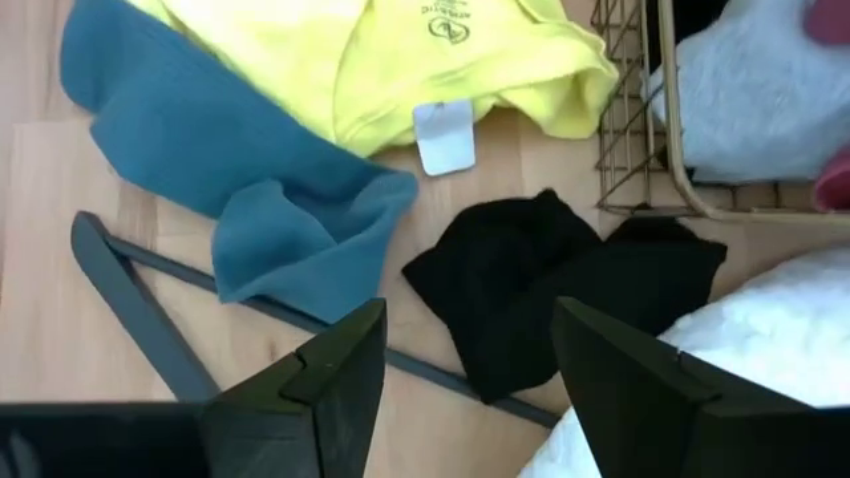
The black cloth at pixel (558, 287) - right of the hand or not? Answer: Yes.
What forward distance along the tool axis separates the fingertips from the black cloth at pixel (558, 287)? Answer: Around 10.0 centimeters.
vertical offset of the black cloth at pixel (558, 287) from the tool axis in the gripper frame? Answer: Down by 4.3 centimeters.
